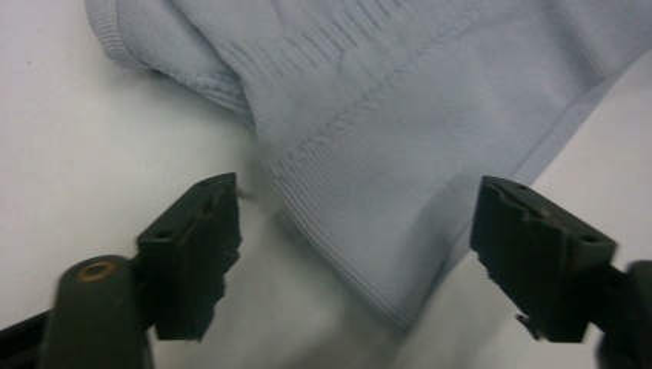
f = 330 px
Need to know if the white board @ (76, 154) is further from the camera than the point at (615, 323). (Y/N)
Y

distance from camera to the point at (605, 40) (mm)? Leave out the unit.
132

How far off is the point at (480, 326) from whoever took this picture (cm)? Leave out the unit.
10.8

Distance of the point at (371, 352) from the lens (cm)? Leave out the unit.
10.4

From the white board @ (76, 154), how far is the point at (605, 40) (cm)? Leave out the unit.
20.9

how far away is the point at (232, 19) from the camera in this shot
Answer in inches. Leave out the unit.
4.3

